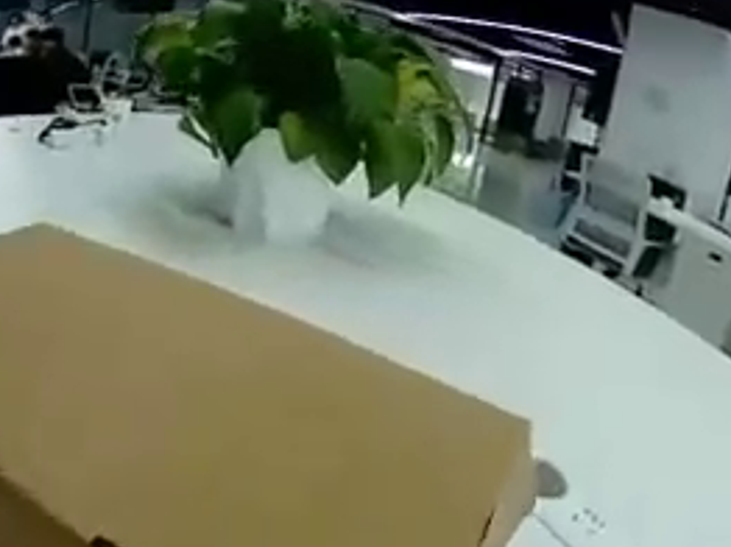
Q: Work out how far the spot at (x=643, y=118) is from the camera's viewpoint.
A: 501.1 centimeters
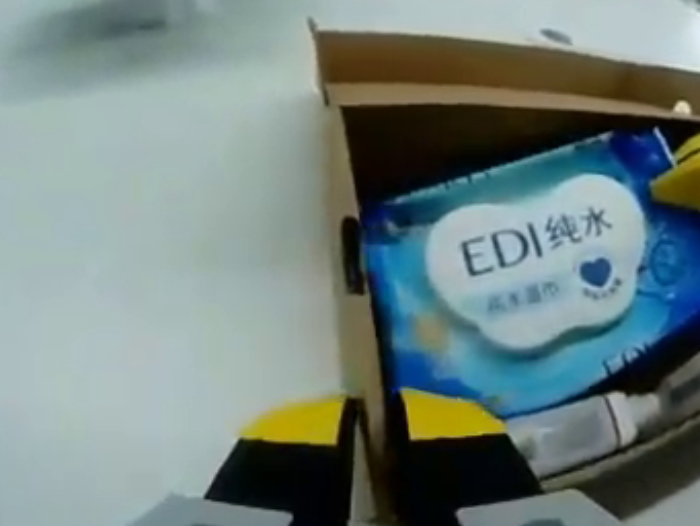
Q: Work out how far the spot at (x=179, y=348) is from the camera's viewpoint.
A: 20.1 centimeters
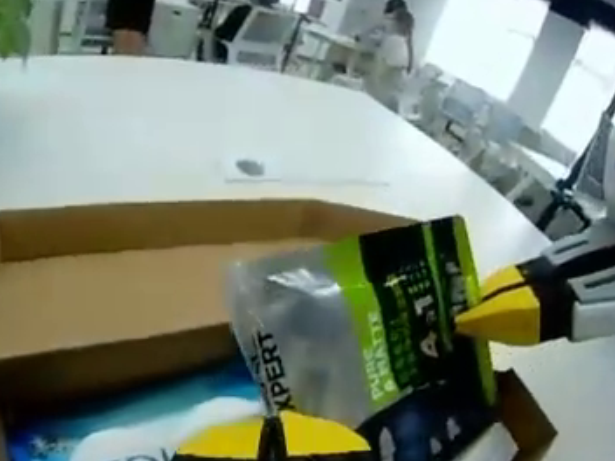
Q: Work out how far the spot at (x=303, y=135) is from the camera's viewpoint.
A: 65.9 centimeters
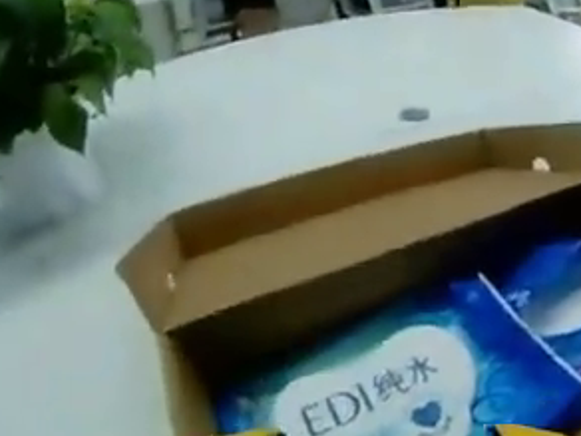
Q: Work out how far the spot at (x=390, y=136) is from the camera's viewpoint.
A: 47.2 centimeters
